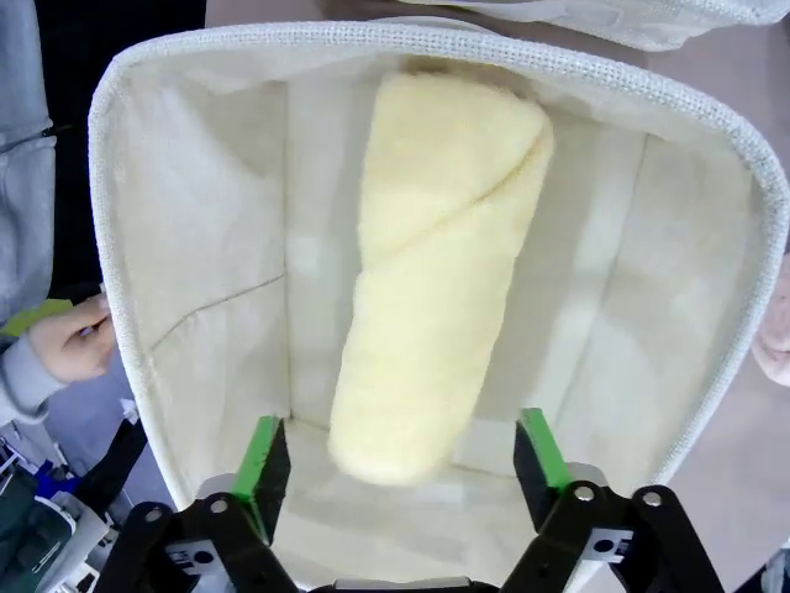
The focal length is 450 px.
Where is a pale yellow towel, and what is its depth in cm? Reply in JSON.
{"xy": [437, 266], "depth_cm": 18.4}
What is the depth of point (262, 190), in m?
0.230
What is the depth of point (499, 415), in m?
0.295
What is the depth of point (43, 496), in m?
1.236
